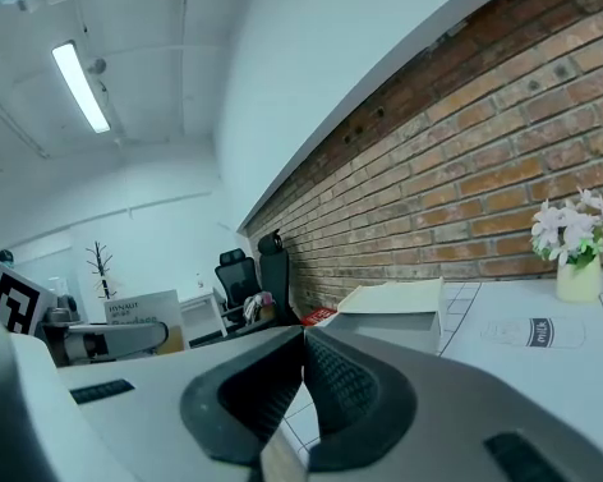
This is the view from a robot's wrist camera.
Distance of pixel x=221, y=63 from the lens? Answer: I'd estimate 1.61 m.
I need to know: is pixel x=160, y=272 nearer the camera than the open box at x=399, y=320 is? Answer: no
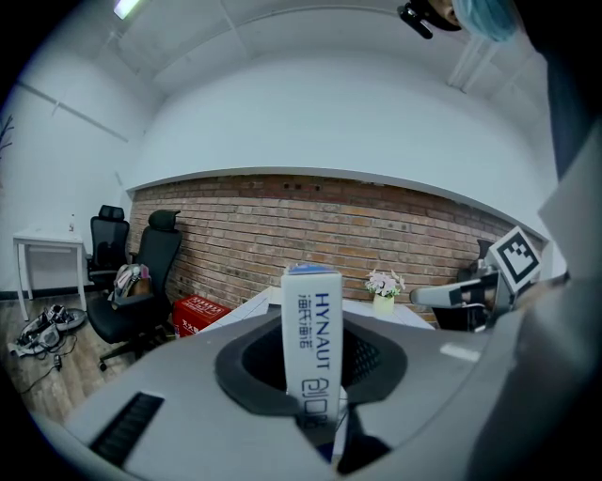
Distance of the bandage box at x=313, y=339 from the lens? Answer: I'd estimate 0.07 m.
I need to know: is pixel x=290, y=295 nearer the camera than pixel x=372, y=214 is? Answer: yes
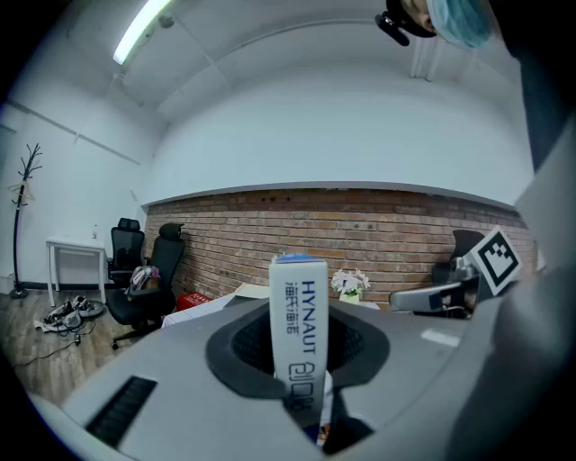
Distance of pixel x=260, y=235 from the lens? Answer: I'd estimate 0.95 m.
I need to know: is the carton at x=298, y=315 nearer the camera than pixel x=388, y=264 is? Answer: yes
